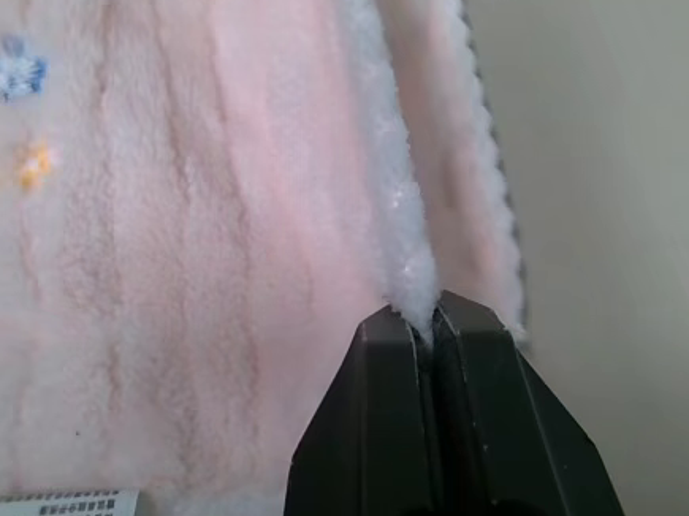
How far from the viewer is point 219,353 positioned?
0.11 meters

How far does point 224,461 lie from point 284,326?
2.5 centimetres

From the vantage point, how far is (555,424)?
2.57 inches

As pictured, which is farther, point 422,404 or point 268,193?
point 268,193

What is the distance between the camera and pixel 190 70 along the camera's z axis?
0.438 feet

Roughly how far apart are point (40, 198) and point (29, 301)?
1.9 cm

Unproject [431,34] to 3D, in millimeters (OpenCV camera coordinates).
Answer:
(19, -49, 138)

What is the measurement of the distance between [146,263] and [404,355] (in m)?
0.06

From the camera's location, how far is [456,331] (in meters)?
0.08

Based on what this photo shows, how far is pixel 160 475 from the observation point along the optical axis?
10.1 centimetres

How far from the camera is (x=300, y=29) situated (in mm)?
132

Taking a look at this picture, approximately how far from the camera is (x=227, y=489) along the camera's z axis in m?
0.10

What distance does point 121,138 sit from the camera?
0.407ft

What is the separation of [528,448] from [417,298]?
0.03 meters

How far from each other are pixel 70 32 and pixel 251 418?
0.09 m

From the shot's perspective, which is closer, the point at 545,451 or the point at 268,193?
the point at 545,451

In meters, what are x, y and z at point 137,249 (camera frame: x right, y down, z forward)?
(-0.038, -0.002, 0.116)

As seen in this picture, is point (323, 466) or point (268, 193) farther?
point (268, 193)

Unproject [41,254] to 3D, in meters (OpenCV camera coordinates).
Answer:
(-0.054, -0.001, 0.113)

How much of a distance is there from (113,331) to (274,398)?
0.101 feet

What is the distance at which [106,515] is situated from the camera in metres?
0.09
